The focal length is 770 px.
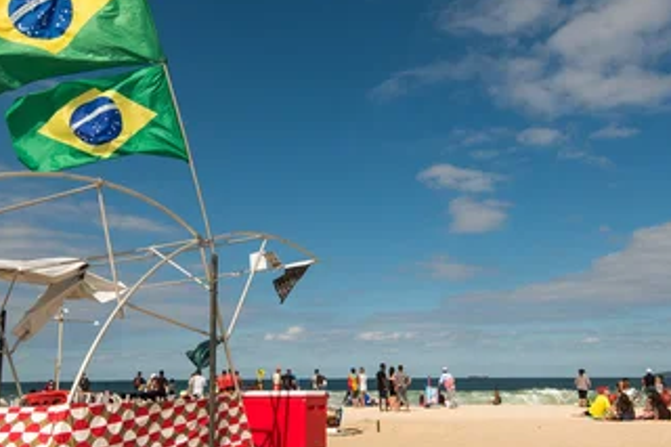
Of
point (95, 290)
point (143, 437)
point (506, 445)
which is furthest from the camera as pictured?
point (506, 445)

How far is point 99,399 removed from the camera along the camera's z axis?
28.5 ft

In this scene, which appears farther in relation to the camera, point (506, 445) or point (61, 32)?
point (506, 445)

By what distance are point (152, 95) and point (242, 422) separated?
4534 millimetres

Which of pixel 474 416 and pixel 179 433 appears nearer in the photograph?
pixel 179 433

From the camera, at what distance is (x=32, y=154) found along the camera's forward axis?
27.7 feet

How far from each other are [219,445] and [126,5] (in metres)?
5.56

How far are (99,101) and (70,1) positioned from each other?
3.85ft

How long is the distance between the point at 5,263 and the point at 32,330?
8.16 ft

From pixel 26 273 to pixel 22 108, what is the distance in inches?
141

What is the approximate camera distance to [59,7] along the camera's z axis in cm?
838

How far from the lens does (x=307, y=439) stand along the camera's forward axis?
11.2m

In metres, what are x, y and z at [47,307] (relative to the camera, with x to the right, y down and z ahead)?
(-4.92, 1.43, 12.47)

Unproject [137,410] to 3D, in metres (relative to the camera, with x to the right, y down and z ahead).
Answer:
(-2.20, 2.07, 8.22)

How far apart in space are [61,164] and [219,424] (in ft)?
12.9

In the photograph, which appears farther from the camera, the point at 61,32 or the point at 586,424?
the point at 586,424

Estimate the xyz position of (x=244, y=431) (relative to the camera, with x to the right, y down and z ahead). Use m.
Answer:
(-1.24, 2.79, 10.18)

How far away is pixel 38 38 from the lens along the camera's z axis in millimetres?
8279

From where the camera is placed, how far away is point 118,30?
8.41m

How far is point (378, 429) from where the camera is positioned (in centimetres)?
1950

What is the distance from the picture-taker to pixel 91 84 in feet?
28.0

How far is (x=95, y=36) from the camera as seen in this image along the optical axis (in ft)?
27.4

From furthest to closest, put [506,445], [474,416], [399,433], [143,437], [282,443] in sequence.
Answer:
1. [474,416]
2. [399,433]
3. [506,445]
4. [282,443]
5. [143,437]
